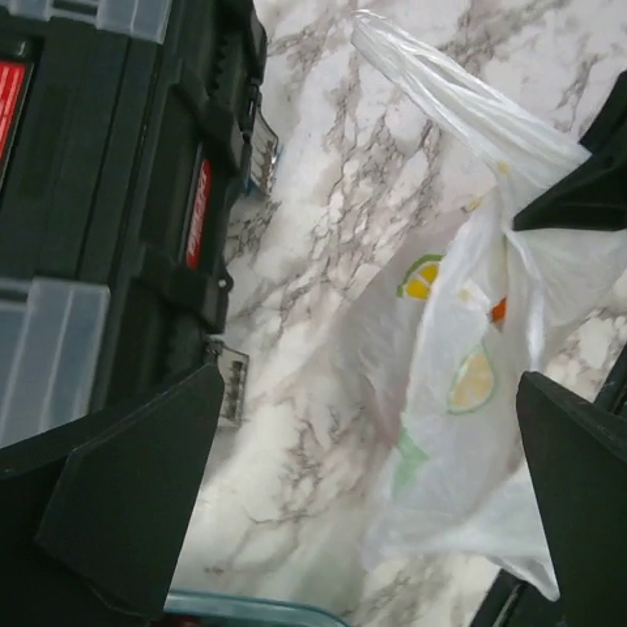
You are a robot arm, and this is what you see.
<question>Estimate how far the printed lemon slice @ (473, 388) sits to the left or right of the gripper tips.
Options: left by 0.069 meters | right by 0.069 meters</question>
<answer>right by 0.069 meters</answer>
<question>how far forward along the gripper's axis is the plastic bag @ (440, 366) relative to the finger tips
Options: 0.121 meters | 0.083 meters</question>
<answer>0.121 meters</answer>
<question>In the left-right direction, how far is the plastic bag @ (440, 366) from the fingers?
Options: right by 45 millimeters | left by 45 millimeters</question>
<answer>right by 45 millimeters</answer>
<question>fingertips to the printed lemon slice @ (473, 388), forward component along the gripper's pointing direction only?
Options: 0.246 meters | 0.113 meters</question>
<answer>0.113 meters</answer>
